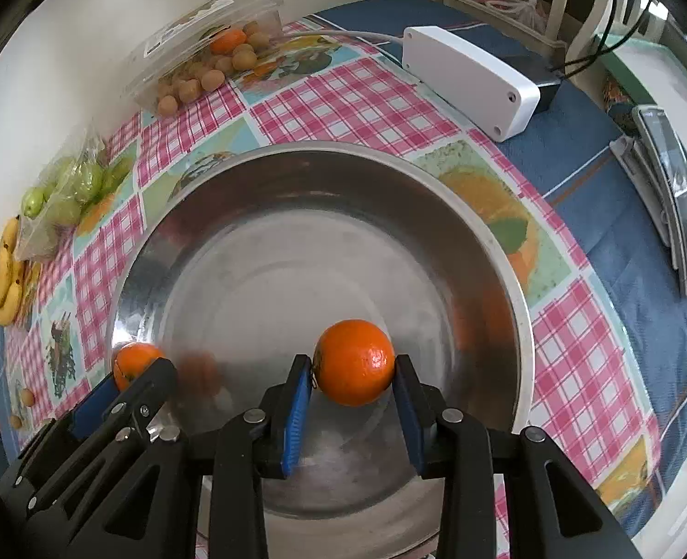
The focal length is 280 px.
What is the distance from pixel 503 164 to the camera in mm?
158

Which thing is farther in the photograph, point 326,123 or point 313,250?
point 326,123

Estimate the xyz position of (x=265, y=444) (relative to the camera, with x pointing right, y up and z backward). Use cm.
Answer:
(-2.2, -4.6, -6.8)

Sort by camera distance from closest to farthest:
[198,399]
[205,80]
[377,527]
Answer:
[377,527]
[198,399]
[205,80]

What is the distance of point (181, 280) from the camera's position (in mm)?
165

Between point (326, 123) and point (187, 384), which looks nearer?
point (187, 384)

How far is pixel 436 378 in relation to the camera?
0.420ft

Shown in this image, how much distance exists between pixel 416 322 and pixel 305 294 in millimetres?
61

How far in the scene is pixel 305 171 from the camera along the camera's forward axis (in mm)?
150

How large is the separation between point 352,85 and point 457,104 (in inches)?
3.41

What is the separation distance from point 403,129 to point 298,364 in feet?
0.544

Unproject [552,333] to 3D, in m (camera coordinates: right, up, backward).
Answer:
(0.116, -0.029, -0.124)

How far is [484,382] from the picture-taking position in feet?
0.370

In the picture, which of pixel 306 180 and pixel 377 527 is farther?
pixel 306 180

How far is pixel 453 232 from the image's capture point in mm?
123

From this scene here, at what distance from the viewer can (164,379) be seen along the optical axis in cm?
11.3

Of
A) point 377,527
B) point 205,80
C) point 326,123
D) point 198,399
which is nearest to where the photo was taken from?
point 377,527

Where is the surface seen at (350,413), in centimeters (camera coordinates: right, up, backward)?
(0.3, -6.8, -13.3)

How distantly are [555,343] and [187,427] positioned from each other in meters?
0.225

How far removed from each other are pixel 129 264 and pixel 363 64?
24.6cm

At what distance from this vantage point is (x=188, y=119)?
8.76 inches

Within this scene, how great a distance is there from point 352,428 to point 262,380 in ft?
0.180

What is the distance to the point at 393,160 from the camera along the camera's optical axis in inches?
5.15
